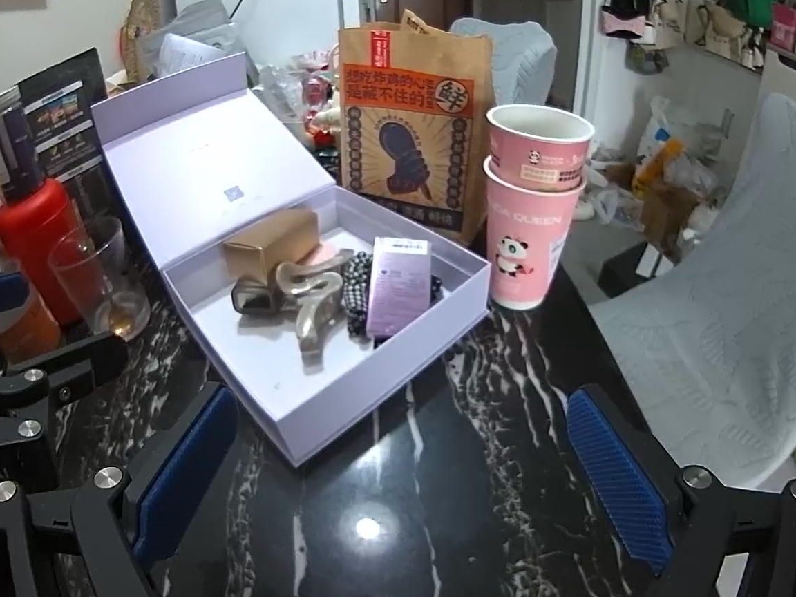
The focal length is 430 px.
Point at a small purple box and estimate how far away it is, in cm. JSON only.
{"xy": [402, 261], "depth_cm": 36.3}
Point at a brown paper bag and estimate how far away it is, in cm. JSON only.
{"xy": [417, 90], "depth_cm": 38.3}
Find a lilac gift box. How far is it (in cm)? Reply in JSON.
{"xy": [198, 158], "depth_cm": 44.5}
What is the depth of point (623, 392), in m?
0.310
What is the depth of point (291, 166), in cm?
47.5
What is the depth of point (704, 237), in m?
0.677
